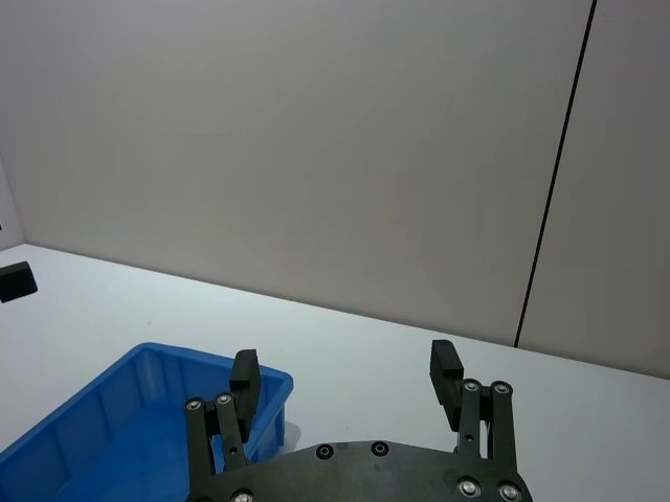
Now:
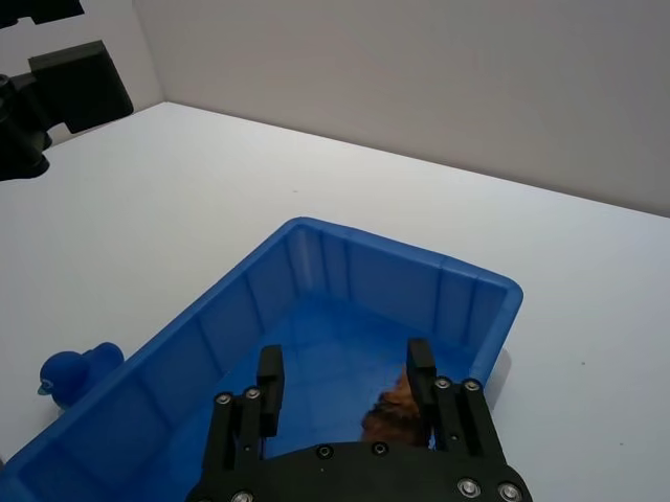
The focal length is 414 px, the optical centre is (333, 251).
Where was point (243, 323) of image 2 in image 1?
[93, 430]
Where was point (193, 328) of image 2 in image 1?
[48, 435]
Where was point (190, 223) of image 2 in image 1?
[45, 355]
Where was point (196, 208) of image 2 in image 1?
[52, 341]
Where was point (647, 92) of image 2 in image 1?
[382, 249]
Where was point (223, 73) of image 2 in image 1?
[87, 223]
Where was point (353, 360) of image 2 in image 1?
[184, 450]
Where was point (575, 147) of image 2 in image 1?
[352, 282]
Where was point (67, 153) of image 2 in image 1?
out of view
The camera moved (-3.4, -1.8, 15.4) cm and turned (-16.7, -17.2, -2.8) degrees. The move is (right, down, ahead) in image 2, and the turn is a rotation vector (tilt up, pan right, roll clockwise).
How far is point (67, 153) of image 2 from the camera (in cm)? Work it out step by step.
In image 1: out of view, so can't triangulate
Depth by eye ≈ 62.0 cm
